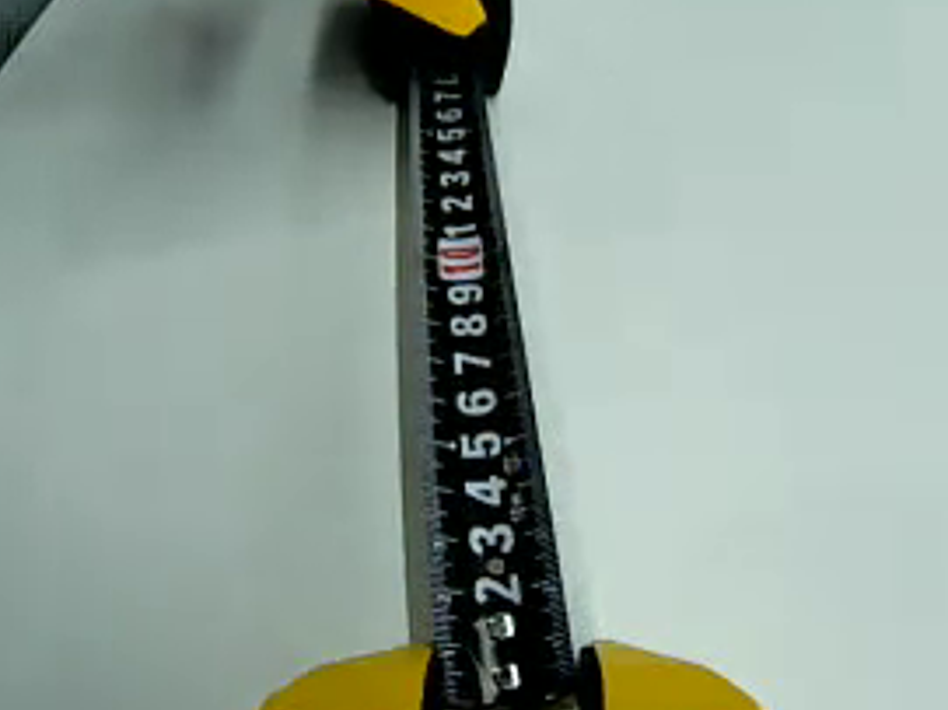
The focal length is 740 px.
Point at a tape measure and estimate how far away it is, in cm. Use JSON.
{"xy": [498, 631], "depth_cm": 11.0}
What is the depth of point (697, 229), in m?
0.201
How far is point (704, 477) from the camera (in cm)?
15.2
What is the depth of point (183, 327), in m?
0.170
